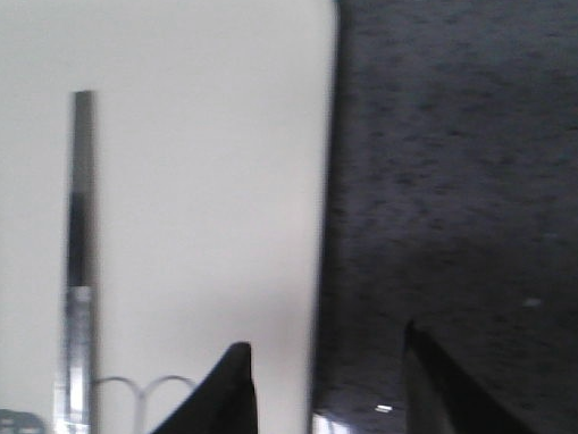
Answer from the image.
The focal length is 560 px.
**Give the lateral move that would center the gripper on the slim shiny silver utensil at (74, 400). In mm, please.**
left 94

**would 110mm of forward travel leave the gripper short of the slim shiny silver utensil at (74, 400)**
no

